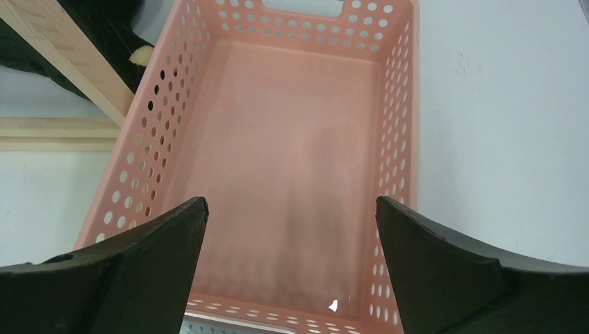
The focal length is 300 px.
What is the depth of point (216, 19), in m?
0.314
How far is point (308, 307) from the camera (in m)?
0.247
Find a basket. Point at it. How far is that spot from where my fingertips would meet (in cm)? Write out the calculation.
Where the fingertips would meet: at (289, 202), depth ~ 15.0 cm
Basket: at (271, 125), depth ~ 30.6 cm
Ahead = object depth - fingertip depth = 30.6 - 15.0 = 15.6 cm
Right of the fingertips ~ -2.1 cm
Down from the fingertips ~ -6.0 cm
Total distance = sqrt(ahead**2 + right**2 + down**2) = sqrt(15.6**2 + (-2.1)**2 + (-6.0)**2) = 16.8 cm
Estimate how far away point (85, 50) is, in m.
0.174
